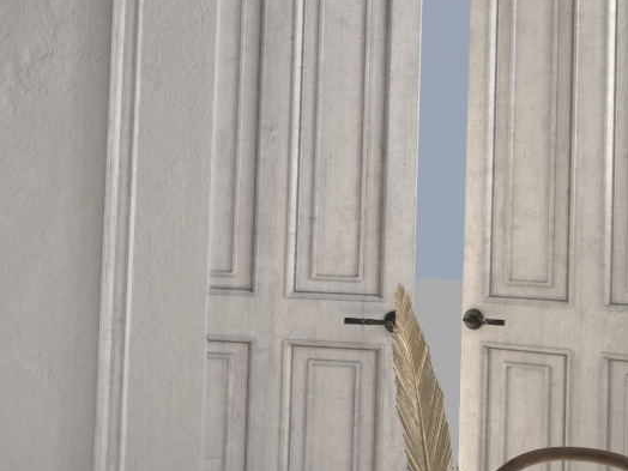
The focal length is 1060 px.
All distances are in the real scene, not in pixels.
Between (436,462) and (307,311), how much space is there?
3.27 meters

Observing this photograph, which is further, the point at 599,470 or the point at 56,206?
the point at 56,206

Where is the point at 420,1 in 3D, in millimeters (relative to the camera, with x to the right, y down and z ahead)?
(386, -851, 3837)

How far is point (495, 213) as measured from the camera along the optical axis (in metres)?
4.11

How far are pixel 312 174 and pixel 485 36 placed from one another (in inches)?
35.2

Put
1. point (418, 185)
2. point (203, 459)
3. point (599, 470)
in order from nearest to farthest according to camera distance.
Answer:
point (599, 470), point (203, 459), point (418, 185)

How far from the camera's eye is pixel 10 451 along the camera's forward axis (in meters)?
4.24

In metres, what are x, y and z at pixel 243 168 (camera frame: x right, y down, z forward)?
(-0.27, -0.26, 4.03)

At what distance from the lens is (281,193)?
3968mm

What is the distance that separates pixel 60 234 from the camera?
4195 millimetres

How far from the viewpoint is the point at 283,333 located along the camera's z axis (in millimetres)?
3957

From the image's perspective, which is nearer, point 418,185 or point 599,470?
point 599,470

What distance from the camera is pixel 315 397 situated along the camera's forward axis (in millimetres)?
3939

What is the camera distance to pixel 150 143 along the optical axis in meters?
4.10

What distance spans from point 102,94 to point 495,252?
5.42 feet

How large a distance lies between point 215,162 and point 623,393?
1722mm

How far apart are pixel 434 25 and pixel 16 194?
4084cm

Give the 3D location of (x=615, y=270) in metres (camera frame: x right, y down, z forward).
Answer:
(1.08, 0.12, 3.80)

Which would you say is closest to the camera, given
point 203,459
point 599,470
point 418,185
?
point 599,470

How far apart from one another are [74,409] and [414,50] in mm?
1893

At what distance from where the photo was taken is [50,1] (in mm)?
4229

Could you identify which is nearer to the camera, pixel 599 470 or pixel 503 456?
pixel 599 470

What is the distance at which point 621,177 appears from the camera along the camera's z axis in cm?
379
